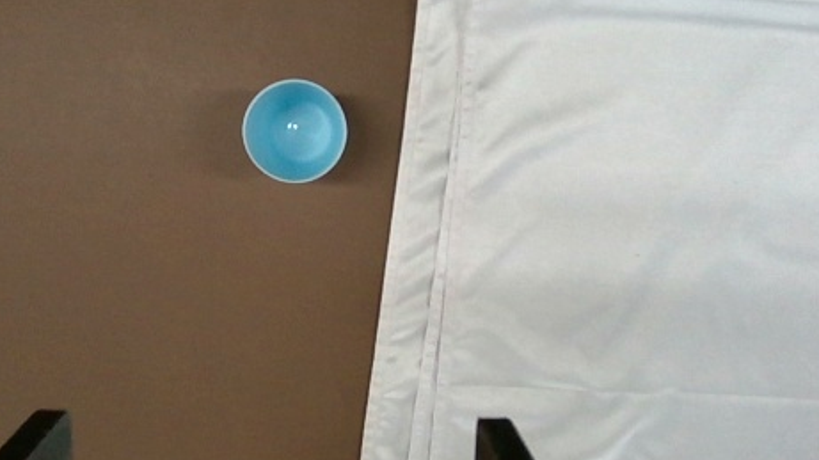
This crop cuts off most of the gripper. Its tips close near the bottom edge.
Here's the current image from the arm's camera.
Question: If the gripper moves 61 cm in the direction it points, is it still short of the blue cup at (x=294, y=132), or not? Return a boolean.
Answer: False

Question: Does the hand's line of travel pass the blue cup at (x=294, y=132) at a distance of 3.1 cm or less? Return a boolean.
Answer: False

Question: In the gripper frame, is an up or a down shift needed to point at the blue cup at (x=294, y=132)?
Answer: Up

